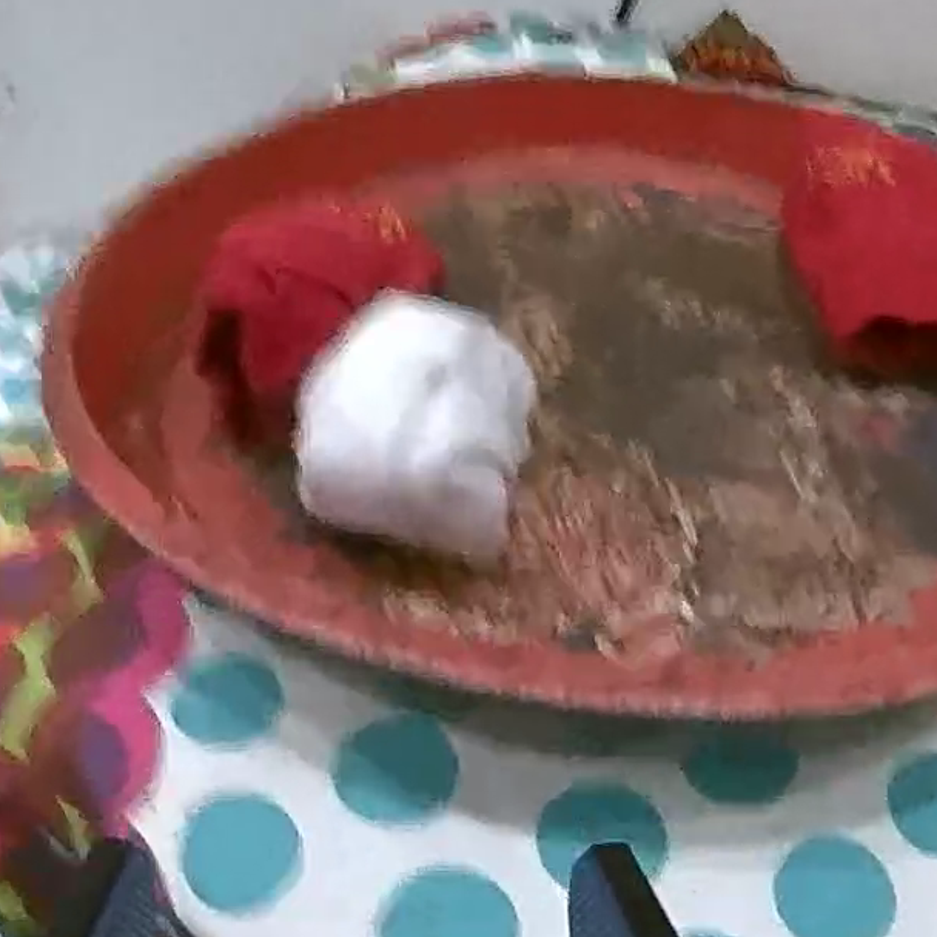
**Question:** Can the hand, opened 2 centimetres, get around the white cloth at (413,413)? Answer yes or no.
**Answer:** no

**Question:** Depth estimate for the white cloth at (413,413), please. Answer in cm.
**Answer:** 18.3

